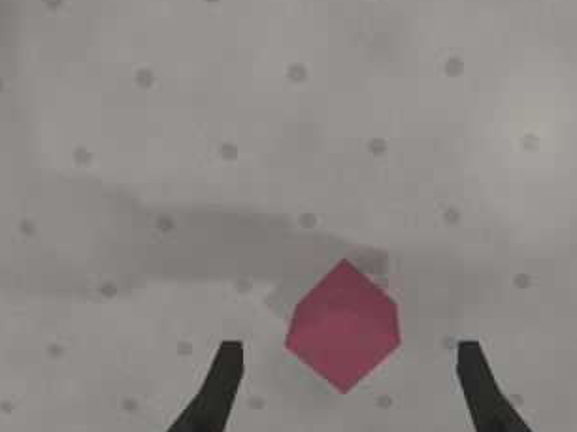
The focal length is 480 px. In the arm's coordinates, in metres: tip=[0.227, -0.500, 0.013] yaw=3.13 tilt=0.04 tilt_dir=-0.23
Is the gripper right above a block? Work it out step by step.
Block: pixel (344, 327)
Going straight down, the gripper lands at: (354, 304)
Gap right in the image: about -0.005 m
Gap up in the image: about -0.012 m
Image right, in the arm's axes = (cos(yaw), sin(yaw)) = (cos(3.13), sin(3.13)) = (-1.000, 0.012)
Image up, in the arm's axes = (-sin(yaw), cos(yaw)) = (-0.012, -1.000)
Move = gap right * image right + gap up * image up = -0.005 * (-1.000, 0.012) + (-0.012) * (-0.012, -1.000) = (0.005, 0.012) m
Goal = tip + move = (0.227, -0.500) + (0.005, 0.012) = (0.232, -0.488) m
Length of the move = sqrt(0.005^2 + 0.012^2) = 0.013 m
Lined up (within 0.02 m)? 0.013 < 0.02, so yes
